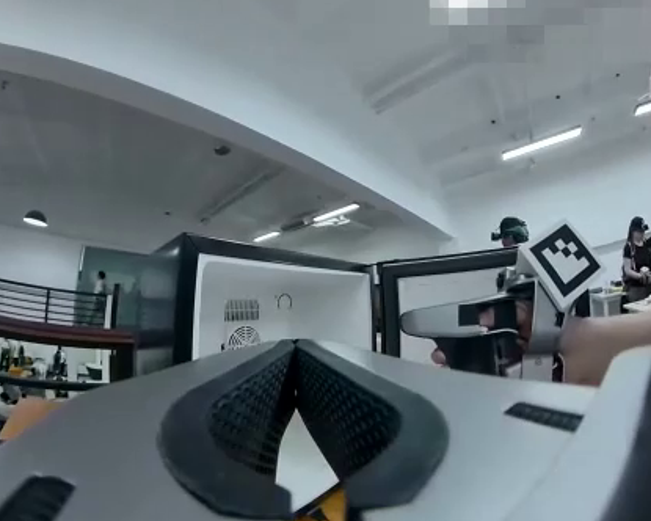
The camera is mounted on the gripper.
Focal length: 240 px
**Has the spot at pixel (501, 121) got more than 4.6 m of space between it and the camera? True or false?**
false

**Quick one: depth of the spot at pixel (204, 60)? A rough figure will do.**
approximately 1.1 m

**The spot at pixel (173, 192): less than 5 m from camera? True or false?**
true

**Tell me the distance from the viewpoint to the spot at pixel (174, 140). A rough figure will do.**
approximately 2.3 m

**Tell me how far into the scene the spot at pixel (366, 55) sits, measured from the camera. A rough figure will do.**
approximately 2.1 m

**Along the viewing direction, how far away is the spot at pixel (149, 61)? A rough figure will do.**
approximately 0.8 m

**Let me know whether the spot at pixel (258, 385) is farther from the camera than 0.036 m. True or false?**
true

